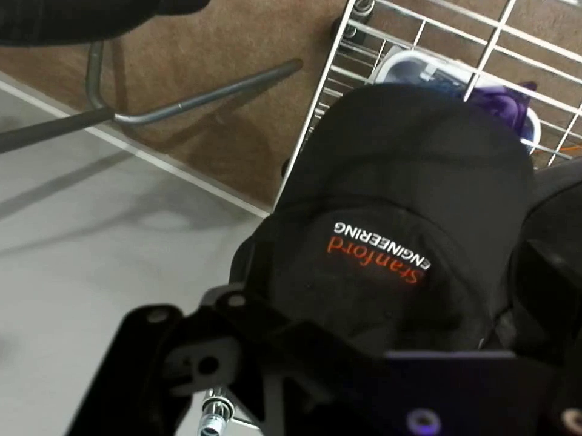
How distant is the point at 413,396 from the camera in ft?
0.24

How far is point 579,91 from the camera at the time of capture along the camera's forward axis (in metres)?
1.21

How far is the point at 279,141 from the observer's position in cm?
131.4

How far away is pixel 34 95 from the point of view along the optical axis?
1282 mm

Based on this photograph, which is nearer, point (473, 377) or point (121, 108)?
point (473, 377)

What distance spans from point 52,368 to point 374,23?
1.09 m

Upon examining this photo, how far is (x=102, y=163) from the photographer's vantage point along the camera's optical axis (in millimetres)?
1126

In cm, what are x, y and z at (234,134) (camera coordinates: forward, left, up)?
(131.6, 16.3, 24.5)

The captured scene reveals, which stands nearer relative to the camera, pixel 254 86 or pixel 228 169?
pixel 254 86

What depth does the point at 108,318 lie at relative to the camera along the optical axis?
0.66 m

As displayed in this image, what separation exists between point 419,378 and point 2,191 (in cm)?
91.8

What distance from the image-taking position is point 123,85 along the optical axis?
1.29 m

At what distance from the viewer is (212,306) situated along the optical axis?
0.12 meters

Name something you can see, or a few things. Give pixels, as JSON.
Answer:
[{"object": "black cap", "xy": [405, 145]}]

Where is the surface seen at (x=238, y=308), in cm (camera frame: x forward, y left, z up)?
(11.3, 1.3, -2.3)

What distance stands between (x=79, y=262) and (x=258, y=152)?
0.69 metres

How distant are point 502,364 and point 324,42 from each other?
1243mm

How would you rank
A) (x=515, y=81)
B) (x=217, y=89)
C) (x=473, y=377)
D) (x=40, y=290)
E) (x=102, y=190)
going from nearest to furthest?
(x=473, y=377)
(x=40, y=290)
(x=102, y=190)
(x=217, y=89)
(x=515, y=81)
